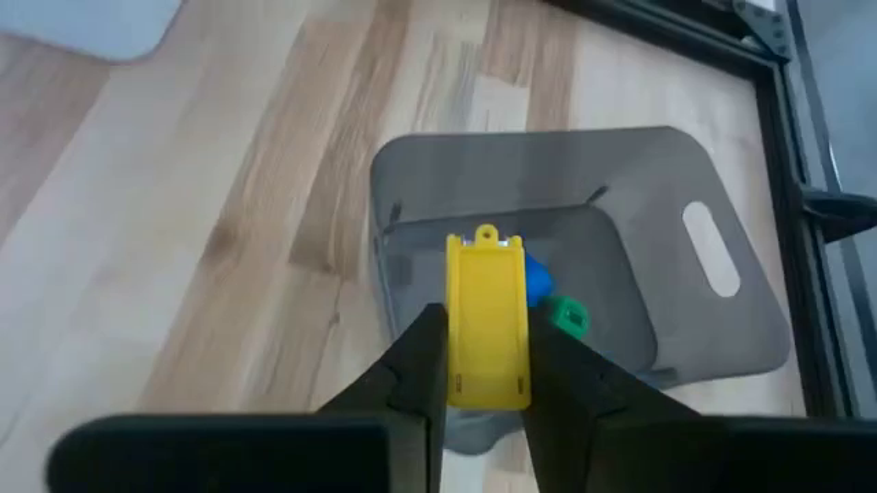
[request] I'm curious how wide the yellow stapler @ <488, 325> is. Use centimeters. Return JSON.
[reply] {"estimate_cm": 1.6}
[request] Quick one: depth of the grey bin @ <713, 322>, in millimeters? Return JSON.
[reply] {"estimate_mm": 245}
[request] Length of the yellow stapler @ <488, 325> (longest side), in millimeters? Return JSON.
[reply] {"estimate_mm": 39}
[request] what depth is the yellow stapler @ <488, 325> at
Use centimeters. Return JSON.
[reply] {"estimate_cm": 9.2}
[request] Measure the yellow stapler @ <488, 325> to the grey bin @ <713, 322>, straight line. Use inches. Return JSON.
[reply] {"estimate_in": 8.3}
